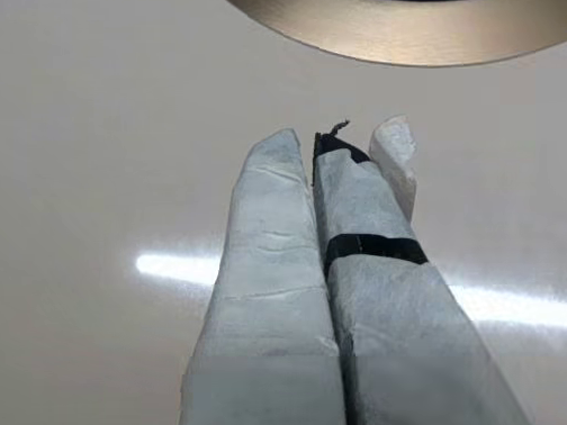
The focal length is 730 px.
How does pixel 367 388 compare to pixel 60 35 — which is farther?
pixel 60 35

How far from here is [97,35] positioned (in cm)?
34.6

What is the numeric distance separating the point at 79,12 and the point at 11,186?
0.302 ft

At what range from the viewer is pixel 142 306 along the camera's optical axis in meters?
0.31

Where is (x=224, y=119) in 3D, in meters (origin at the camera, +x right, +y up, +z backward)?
(-0.028, 0.043, -0.331)

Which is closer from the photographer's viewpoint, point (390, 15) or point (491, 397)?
point (491, 397)

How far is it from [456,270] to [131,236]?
5.58 inches

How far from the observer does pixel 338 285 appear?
0.10 m

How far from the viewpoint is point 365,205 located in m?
0.11

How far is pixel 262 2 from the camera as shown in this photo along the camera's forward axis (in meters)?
0.34

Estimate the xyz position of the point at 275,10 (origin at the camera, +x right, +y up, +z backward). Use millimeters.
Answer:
(-4, 96, -341)

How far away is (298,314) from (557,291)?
241 millimetres

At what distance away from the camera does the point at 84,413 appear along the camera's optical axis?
306 mm

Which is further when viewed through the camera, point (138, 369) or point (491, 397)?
point (138, 369)

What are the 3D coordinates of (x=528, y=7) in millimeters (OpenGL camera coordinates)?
(111, 94, -331)

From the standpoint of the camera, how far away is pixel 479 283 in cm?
30.6

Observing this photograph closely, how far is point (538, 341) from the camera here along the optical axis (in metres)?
0.30

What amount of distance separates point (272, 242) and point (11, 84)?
0.926 ft

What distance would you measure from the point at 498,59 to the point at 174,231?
16.4 cm

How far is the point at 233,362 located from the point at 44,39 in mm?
306

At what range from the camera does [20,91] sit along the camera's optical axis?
0.34 meters
